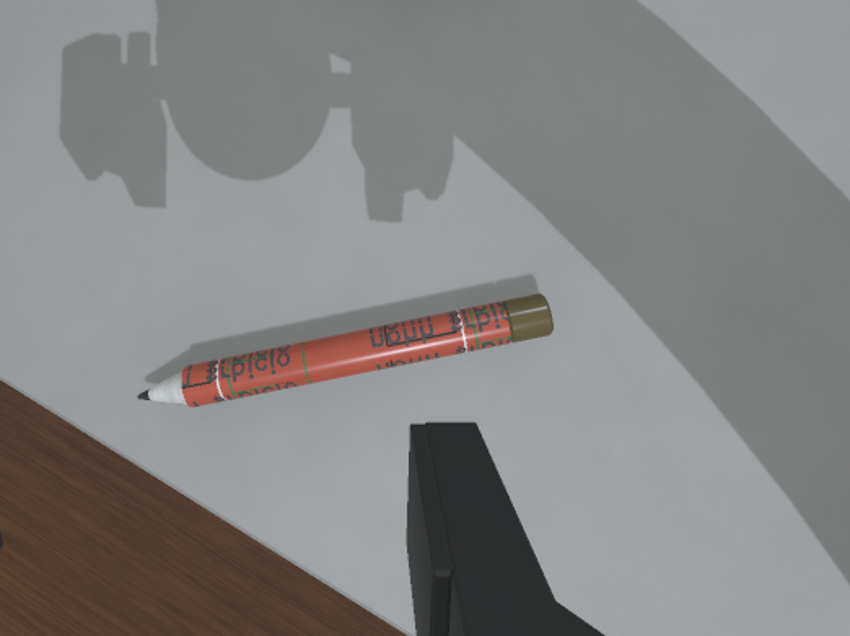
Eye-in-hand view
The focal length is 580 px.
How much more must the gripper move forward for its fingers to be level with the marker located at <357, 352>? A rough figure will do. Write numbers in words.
ninety-one millimetres
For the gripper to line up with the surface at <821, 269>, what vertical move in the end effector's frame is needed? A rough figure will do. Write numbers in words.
four millimetres up
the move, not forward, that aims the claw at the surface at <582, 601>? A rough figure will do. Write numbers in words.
ninety-nine millimetres right, then ninety-eight millimetres down
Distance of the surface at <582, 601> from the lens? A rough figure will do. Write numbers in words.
one hundred ninety millimetres
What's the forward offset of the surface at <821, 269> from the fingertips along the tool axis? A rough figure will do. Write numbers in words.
one hundred one millimetres
